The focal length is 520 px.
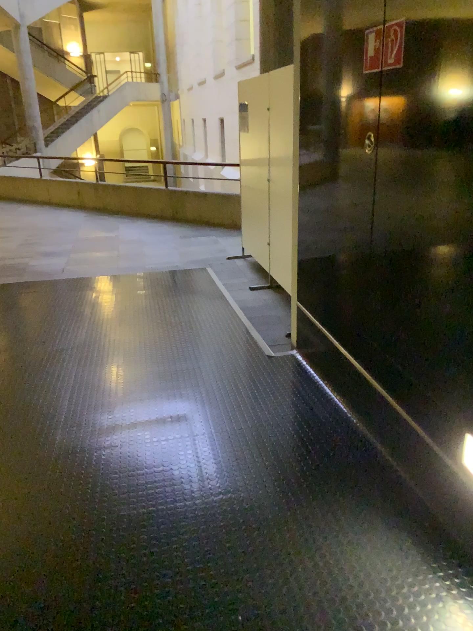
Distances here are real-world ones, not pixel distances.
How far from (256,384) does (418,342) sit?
47.6 inches

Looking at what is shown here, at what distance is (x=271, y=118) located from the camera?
169 inches

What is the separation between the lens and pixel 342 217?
91.3 inches

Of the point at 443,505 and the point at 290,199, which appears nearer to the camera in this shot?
the point at 443,505

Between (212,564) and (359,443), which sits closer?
(212,564)

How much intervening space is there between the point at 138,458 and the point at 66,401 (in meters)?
0.74

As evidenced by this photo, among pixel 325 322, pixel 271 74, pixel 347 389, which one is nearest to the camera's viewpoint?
pixel 347 389

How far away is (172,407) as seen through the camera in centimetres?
267

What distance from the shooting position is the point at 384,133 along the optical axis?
1.91 m

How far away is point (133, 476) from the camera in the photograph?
6.93 ft

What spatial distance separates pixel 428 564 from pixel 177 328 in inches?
100

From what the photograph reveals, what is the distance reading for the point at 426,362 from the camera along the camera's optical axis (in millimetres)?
1812

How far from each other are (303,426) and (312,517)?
0.63 metres

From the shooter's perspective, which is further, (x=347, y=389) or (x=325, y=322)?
(x=325, y=322)

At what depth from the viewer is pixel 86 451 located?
2.31m

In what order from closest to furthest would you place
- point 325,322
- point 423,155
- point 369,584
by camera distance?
point 369,584 → point 423,155 → point 325,322

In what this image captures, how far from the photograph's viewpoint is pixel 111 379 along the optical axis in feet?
9.87

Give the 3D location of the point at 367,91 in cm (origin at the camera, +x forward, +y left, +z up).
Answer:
(200, -51, 83)

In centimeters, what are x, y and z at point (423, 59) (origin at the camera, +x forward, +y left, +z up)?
(162, -58, 77)

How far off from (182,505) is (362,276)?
1.18 meters

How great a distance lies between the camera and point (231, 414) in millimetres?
2572

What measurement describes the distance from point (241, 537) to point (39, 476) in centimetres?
93

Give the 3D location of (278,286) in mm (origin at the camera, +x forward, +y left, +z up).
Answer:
(4914, -404, 213)
